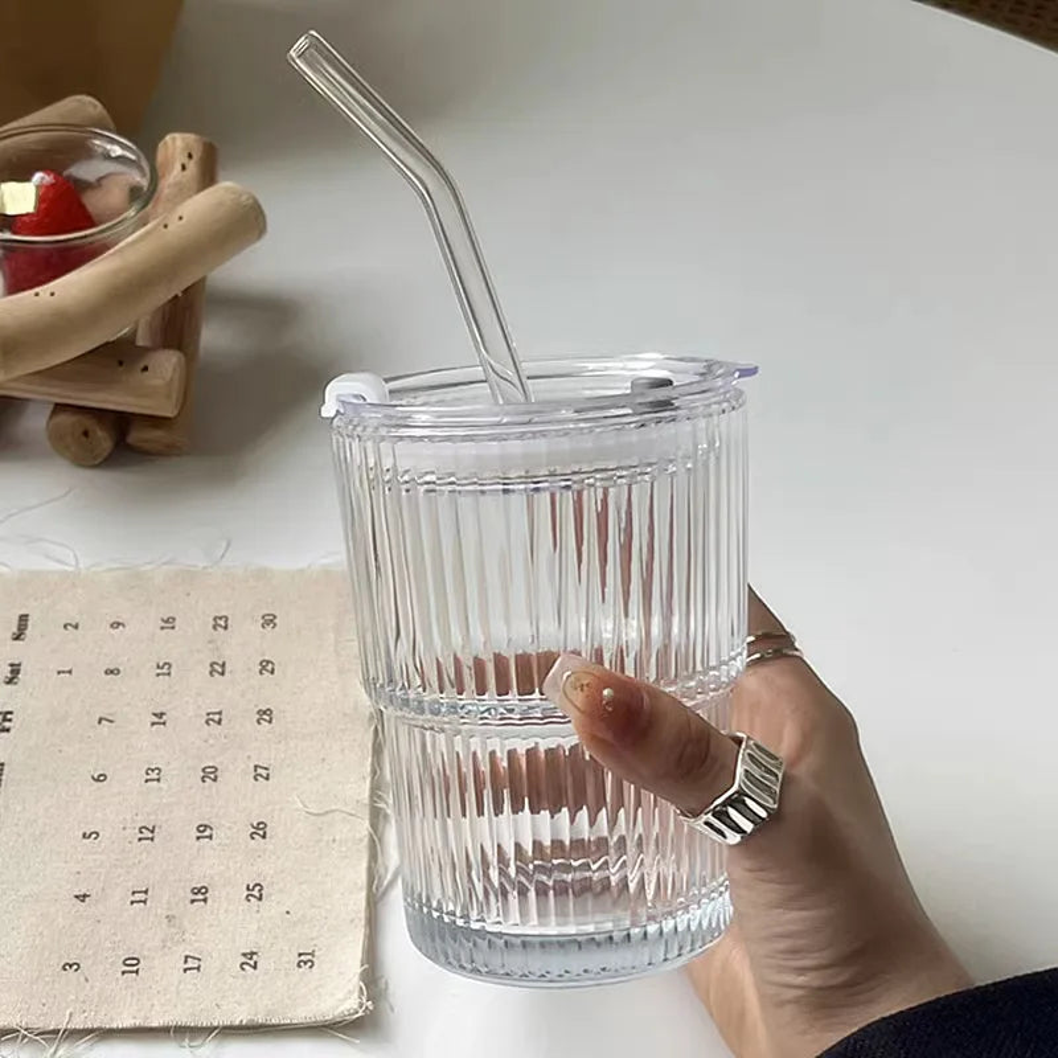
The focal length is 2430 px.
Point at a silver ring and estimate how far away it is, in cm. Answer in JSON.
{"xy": [743, 795], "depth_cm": 49.4}
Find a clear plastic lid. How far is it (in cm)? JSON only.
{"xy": [550, 405], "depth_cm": 46.1}
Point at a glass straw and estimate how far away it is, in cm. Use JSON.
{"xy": [435, 206], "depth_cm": 51.8}
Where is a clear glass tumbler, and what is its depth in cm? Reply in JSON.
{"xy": [497, 619], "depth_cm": 49.0}
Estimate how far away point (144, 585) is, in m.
0.68
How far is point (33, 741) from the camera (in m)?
0.62
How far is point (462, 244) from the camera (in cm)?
52.3
